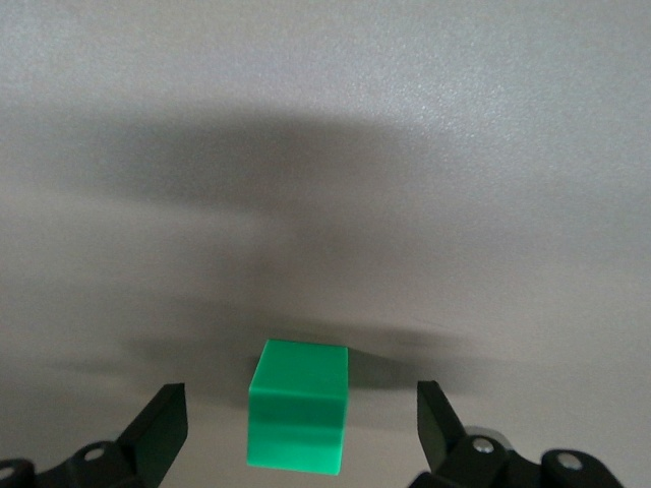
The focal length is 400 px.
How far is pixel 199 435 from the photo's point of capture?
0.187 m

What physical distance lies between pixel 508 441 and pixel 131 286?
0.182 meters

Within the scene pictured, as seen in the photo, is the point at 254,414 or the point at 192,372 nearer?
the point at 254,414

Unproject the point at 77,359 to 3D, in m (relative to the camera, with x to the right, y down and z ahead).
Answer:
(-0.114, 0.052, 0.177)

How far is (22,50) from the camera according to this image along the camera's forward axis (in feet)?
0.461

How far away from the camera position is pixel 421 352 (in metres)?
0.169

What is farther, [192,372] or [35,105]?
[192,372]

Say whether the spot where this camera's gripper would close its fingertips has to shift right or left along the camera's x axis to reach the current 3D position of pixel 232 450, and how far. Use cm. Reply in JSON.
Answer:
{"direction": "left", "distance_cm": 3.5}

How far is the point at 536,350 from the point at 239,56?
166 mm

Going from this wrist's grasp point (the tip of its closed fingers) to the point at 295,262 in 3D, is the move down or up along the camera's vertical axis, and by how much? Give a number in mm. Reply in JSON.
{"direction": "up", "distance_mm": 53}

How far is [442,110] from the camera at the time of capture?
0.140 m

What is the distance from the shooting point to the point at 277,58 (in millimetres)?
138

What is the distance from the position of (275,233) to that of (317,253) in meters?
0.019

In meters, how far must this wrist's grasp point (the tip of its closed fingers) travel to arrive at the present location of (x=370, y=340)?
0.035

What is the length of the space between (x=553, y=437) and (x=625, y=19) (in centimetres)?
16.9

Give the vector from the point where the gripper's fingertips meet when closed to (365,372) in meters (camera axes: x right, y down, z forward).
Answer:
(0.027, -0.004, 0.009)

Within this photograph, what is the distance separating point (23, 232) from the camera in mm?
161

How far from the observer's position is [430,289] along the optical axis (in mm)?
160

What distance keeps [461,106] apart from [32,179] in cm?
16.7

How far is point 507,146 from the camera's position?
14.3 centimetres

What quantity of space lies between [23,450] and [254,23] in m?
0.226

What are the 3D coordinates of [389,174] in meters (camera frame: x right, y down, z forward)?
(0.023, -0.027, 0.148)

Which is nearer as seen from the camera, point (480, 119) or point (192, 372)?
point (480, 119)

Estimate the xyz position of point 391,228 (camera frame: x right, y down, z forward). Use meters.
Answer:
(0.025, -0.007, 0.154)

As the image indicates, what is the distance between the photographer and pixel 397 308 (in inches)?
6.42
